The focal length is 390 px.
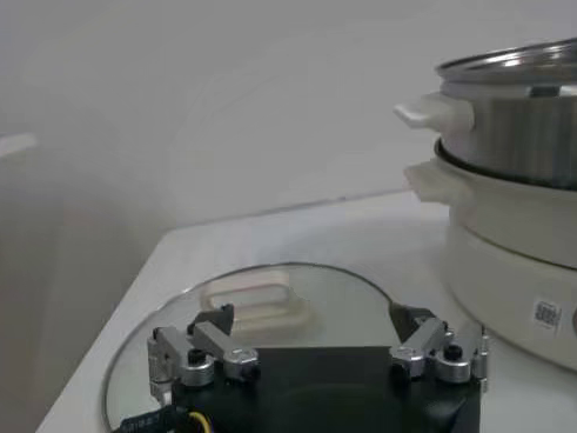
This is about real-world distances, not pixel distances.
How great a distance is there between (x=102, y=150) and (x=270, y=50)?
1.041 ft

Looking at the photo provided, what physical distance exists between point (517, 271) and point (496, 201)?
2.16 inches

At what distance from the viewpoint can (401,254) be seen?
1.582ft

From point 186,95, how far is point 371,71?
298 millimetres

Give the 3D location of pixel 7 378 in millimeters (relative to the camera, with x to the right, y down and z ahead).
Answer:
(-572, 329, 782)

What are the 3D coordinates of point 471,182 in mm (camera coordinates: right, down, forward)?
(139, -25, 291)

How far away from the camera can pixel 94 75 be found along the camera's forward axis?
1.956 ft

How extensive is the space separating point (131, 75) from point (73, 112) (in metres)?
0.111

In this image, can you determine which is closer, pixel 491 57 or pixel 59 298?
pixel 491 57

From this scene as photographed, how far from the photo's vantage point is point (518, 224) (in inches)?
10.62

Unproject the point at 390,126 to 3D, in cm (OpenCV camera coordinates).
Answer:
(17.2, -15.1, 64.8)

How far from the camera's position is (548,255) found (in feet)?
0.858

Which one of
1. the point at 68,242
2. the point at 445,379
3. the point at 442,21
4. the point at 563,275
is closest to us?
the point at 445,379

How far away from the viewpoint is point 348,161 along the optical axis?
0.666 metres

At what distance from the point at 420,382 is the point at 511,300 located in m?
0.194

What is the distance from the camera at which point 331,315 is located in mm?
390

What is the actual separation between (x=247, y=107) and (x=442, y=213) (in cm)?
34.6

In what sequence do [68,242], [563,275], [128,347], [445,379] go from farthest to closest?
[68,242] > [128,347] > [563,275] > [445,379]

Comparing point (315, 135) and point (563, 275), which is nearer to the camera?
point (563, 275)

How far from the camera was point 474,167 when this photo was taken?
0.290 m

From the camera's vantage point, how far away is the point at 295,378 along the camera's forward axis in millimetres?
147

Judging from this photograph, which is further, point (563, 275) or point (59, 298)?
point (59, 298)

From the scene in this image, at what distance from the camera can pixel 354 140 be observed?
2.143 feet
